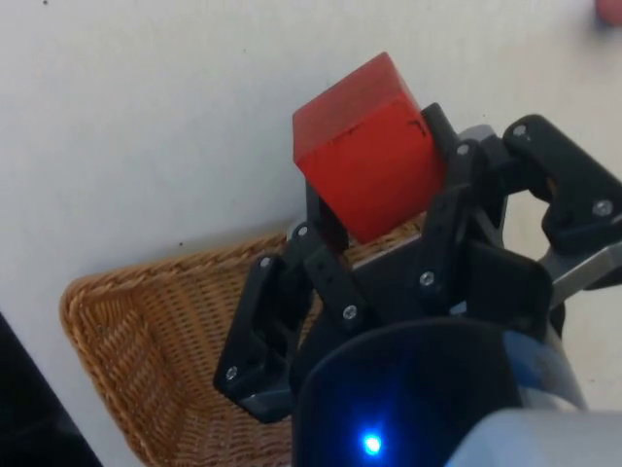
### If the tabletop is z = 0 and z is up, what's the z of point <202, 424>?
2.5 cm.

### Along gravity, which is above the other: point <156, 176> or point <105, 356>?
Point <105, 356>.

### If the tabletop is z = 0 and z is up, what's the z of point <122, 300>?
2.2 cm.

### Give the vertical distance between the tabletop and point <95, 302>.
4.6 cm.

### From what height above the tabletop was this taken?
39.1 cm.

